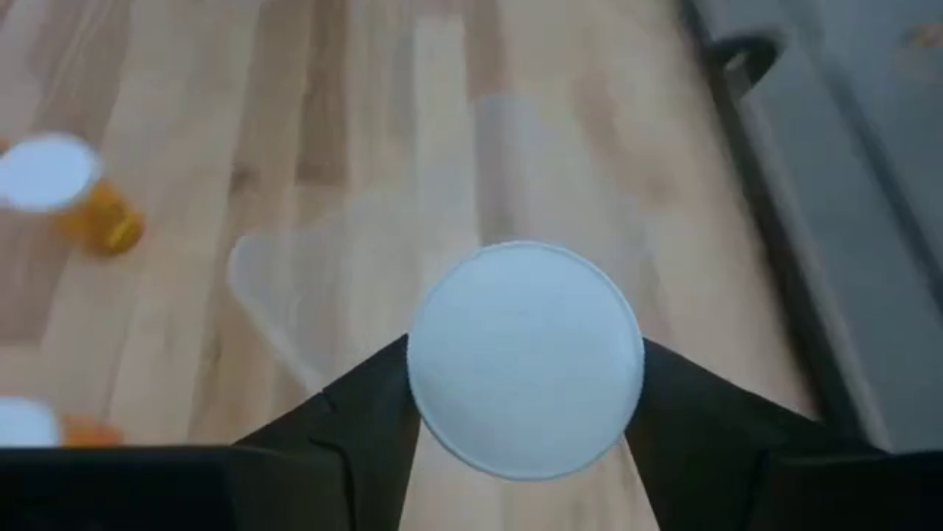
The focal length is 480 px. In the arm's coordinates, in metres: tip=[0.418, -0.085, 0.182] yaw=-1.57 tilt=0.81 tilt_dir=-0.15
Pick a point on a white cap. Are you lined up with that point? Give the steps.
White cap: pixel (525, 354)
Going straight down, the gripper lands at: (519, 349)
Offset right in the picture ≈ -0.004 m
Offset up in the picture ≈ -0.006 m
Picture right, in the arm's axes = (cos(yaw), sin(yaw)) = (cos(-1.57), sin(-1.57)) = (0.001, -1.000)
Picture up, in the arm's axes = (-sin(yaw), cos(yaw)) = (1.000, 0.001)
Move = offset right * picture right + offset up * picture up = -0.004 * (0.001, -1.000) + (-0.006) * (1.000, 0.001) = (-0.006, 0.004) m
Target = tip + move = (0.418, -0.085) + (-0.006, 0.004) = (0.412, -0.081) m
Distance to move = sqrt((-0.006)^2 + 0.004^2) = 0.007 m
Lined up (within 0.02 m)? 0.007 < 0.02, so yes
